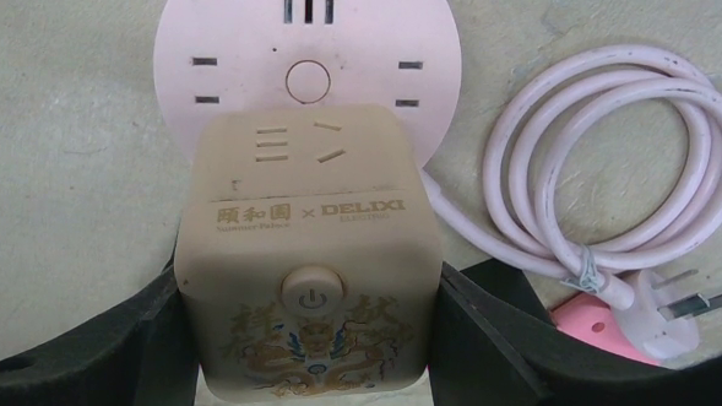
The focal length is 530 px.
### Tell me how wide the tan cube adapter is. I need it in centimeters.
5.4 cm

